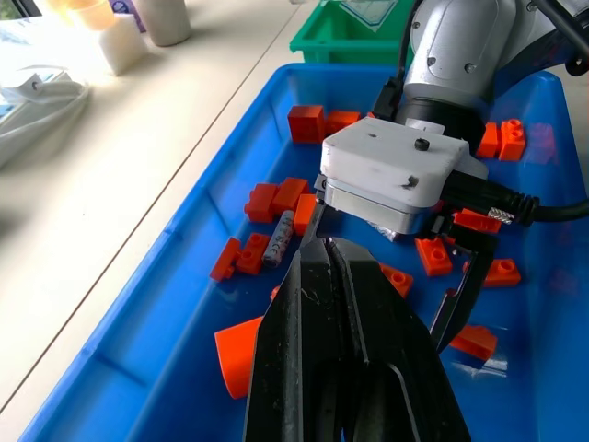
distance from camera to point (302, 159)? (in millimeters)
Roughly 327 millimeters from the viewpoint.

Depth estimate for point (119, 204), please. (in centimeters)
33.5 centimeters, roughly.

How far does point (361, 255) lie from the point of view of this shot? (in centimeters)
Approximately 7.8 centimeters.

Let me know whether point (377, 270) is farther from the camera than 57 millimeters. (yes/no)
Yes

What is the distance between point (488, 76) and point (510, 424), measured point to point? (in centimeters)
Approximately 16.8 centimeters.

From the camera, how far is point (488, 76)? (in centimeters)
About 17.1 centimeters.

